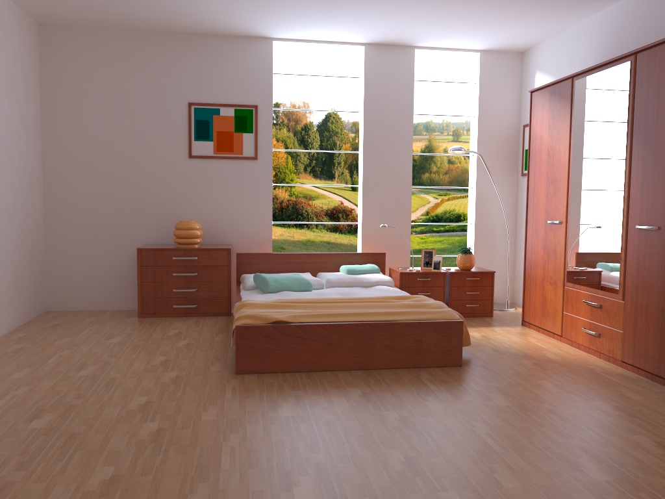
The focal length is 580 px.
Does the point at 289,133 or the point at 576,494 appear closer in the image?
the point at 576,494

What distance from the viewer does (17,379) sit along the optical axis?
330 centimetres

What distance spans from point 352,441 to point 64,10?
4274 millimetres

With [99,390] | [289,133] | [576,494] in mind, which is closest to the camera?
[576,494]

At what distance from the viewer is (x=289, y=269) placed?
5427 mm

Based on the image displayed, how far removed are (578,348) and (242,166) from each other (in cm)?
334

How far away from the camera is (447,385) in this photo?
129 inches

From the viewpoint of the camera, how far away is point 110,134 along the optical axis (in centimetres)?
531

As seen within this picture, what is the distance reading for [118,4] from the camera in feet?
15.1

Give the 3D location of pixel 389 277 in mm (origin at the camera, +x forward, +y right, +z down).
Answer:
(5047, 504, 248)

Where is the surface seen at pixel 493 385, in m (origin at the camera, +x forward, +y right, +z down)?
(3.29, 0.92, 0.78)

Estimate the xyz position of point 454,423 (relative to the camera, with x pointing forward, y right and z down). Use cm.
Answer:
(270, 57, 82)

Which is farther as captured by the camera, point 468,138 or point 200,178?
point 468,138

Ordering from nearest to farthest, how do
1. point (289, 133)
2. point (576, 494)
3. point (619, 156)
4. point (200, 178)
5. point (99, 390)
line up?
point (576, 494), point (99, 390), point (619, 156), point (200, 178), point (289, 133)

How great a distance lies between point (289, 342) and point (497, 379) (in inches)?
49.6

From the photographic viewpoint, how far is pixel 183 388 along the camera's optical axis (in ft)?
10.4

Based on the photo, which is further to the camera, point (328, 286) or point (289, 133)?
point (289, 133)

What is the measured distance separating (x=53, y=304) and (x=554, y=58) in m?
5.16

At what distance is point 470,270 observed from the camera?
531cm

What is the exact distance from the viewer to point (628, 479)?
2.17m

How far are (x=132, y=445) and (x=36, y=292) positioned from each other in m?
3.23

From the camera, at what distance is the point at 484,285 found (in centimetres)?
528

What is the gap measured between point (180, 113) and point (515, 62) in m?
3.40
